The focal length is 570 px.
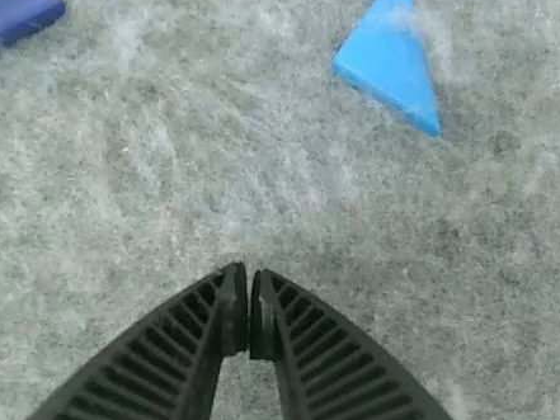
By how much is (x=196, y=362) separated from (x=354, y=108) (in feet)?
0.287

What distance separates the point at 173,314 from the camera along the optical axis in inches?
4.59

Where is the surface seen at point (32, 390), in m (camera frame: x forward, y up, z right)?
(0.140, -0.043, -0.059)

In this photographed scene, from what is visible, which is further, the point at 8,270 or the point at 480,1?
the point at 480,1

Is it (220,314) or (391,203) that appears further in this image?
(391,203)

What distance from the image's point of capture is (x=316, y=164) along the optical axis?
6.18 inches

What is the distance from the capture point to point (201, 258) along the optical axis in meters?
0.149

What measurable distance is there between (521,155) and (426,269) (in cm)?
4.5

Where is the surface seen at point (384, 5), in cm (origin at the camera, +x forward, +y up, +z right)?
(16.1, 5.8, 3.0)

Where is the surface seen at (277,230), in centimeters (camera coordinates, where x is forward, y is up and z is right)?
(15.3, -0.5, -0.1)

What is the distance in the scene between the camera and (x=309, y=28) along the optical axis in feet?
0.528

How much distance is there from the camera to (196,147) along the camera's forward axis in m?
0.152

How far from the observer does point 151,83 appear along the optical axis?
0.152 metres

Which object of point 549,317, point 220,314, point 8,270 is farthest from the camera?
point 549,317

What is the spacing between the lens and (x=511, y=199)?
0.165m

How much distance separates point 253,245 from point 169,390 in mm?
58

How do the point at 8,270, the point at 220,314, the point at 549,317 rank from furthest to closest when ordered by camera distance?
1. the point at 549,317
2. the point at 8,270
3. the point at 220,314

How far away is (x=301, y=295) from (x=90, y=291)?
0.056 metres

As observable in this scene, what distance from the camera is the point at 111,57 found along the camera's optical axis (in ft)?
0.497

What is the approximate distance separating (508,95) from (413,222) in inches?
1.93

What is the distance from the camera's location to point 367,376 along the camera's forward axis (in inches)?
3.87

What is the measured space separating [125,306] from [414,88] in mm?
96
